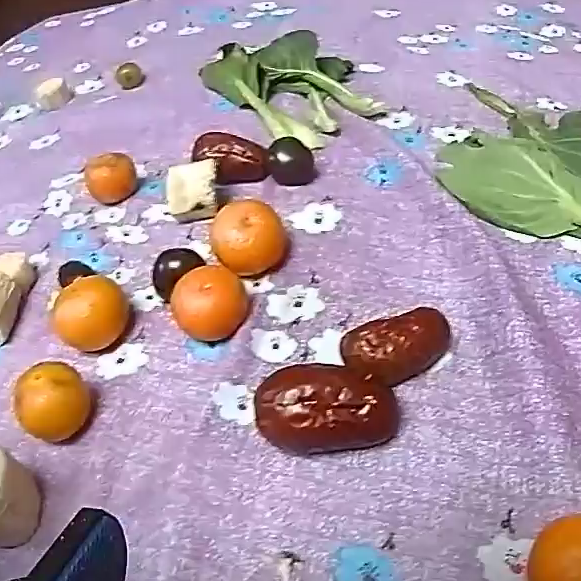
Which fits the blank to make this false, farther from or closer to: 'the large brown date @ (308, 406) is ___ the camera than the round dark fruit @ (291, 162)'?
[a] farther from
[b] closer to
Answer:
a
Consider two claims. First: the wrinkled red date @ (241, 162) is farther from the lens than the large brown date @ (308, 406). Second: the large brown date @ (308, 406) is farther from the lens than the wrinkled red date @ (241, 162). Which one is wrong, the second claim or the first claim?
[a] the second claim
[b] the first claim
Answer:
a
